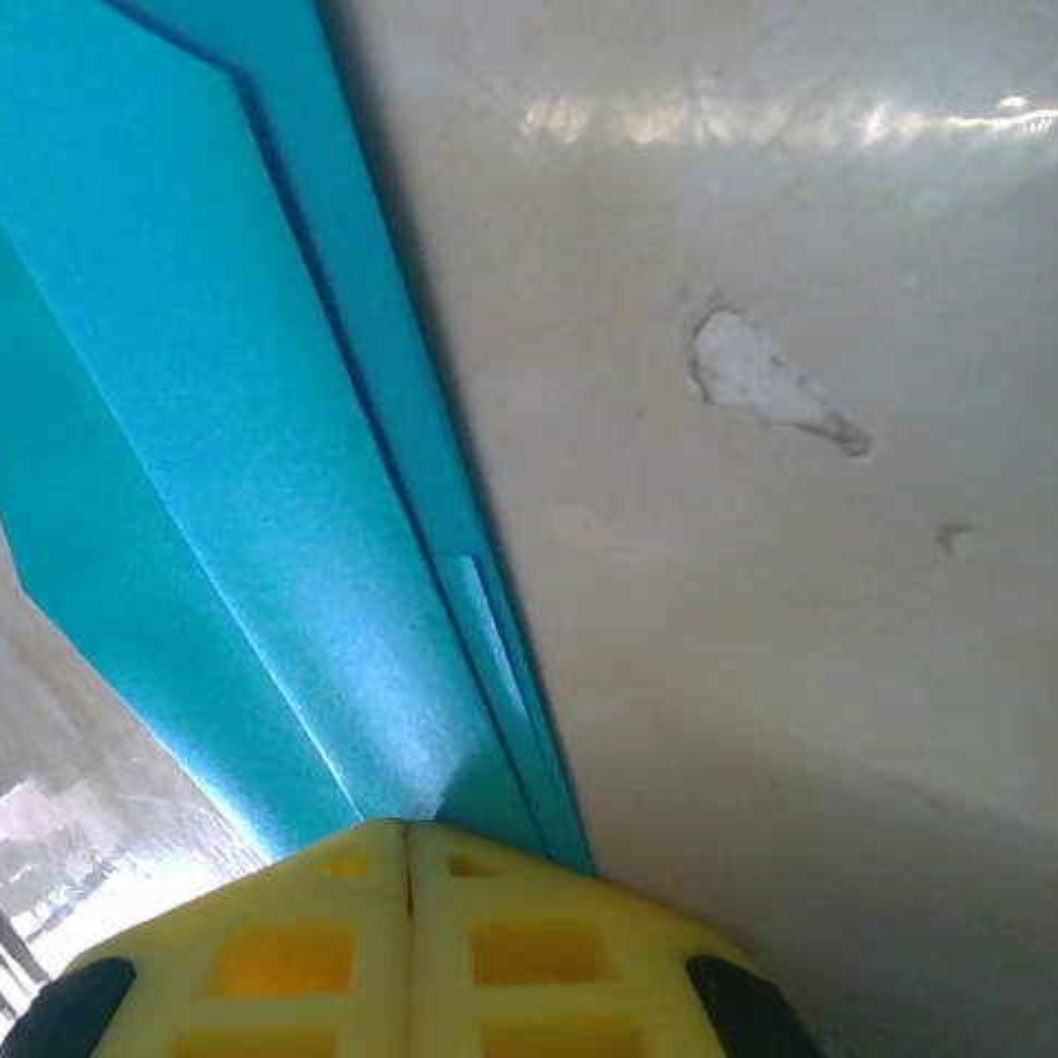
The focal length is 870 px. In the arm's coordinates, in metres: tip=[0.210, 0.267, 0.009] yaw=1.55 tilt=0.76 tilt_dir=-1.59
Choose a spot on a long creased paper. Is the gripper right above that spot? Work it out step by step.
Long creased paper: at (206, 441)
Where the gripper would land: (420, 855)
Error right in the image ≈ -0.026 m
Error up in the image ≈ 0.042 m
Image right, in the arm's axes = (cos(yaw), sin(yaw)) = (cos(1.55), sin(1.55)) = (0.021, 1.000)
Image up, in the arm's axes = (-sin(yaw), cos(yaw)) = (-1.000, 0.021)
Move = error right × image right + error up × image up = -0.026 × (0.021, 1.000) + 0.042 × (-1.000, 0.021) = (-0.043, -0.025) m
New position = tip + move = (0.210, 0.267) + (-0.043, -0.025) = (0.167, 0.242) m
Distance to move = √((-0.043)² + (-0.025)²) = 0.050 m
Lined up (within 0.02 m)? 0.050 ≥ 0.02, so no
